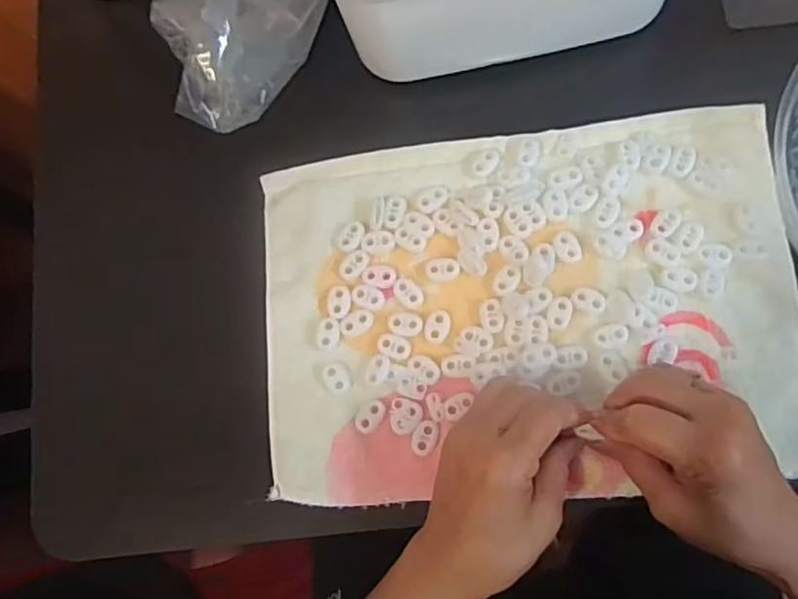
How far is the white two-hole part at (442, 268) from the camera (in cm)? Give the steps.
Opposite edges: (424, 269), (460, 269)
True size: about 2.4 cm
Apparent size = 460 - 424 = 36 px
Focal length: about 600 px
Distance = focal length * true size / apparent size = 600 * 2.4 / 36 = 40.0 cm
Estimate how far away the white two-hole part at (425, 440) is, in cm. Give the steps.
Opposite edges: (425, 419), (425, 456)
True size: about 2.3 cm
Apparent size = 456 - 419 = 37 px
Distance = focal length * true size / apparent size = 600 * 2.3 / 37 = 37.3 cm
